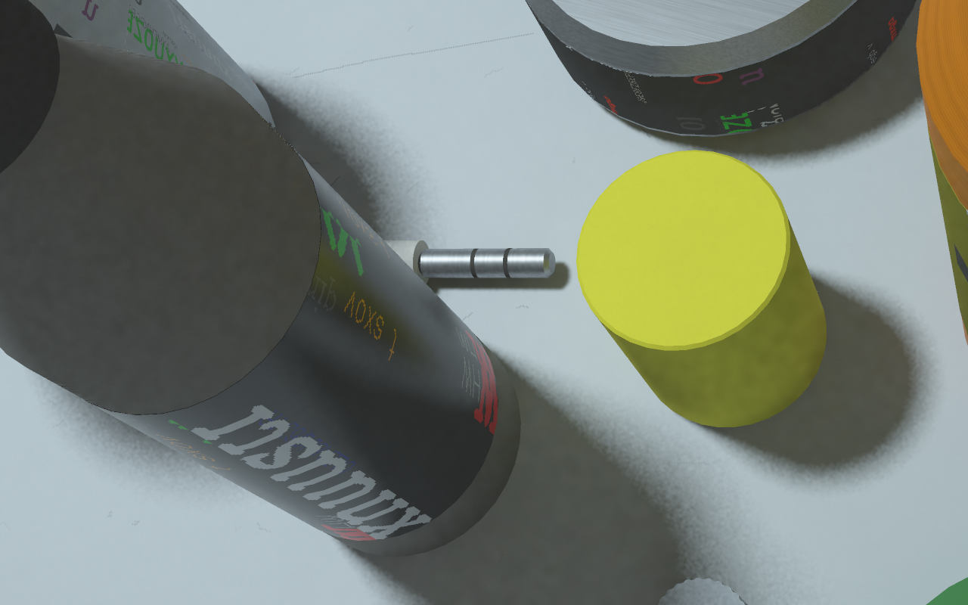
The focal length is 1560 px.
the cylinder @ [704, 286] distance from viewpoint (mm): 271
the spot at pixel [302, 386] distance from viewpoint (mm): 245
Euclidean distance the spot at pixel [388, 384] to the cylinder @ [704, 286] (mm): 57
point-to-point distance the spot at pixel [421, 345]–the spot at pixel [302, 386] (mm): 35
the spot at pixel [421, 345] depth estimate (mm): 274
